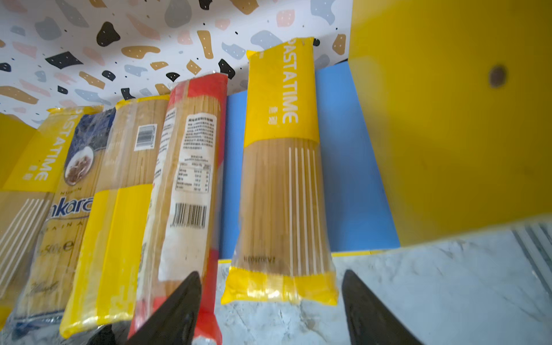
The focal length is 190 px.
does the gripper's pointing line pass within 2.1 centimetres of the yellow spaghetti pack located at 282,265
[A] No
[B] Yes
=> [A]
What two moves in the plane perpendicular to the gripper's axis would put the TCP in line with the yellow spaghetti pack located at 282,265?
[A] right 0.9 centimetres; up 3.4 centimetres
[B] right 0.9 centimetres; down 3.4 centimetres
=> [B]
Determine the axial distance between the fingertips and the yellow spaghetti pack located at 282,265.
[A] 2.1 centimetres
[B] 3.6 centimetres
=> [B]
